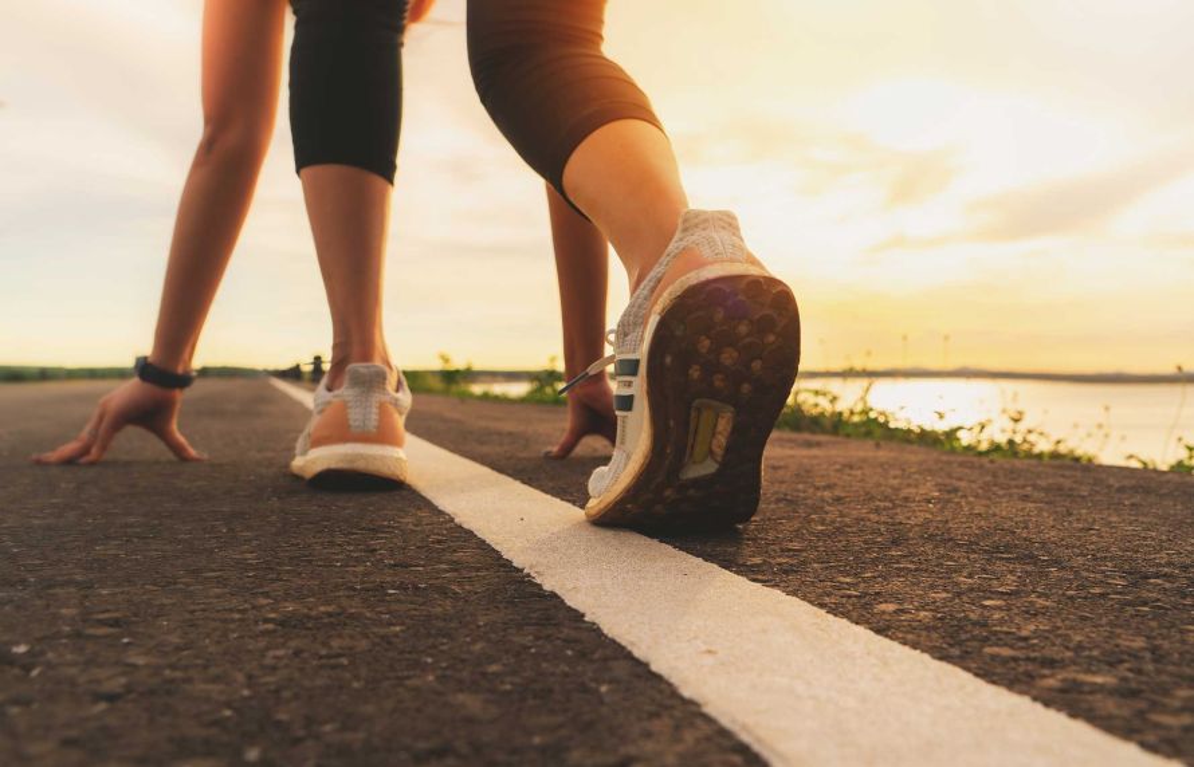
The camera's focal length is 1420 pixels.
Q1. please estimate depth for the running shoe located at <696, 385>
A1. 101.3 centimeters.

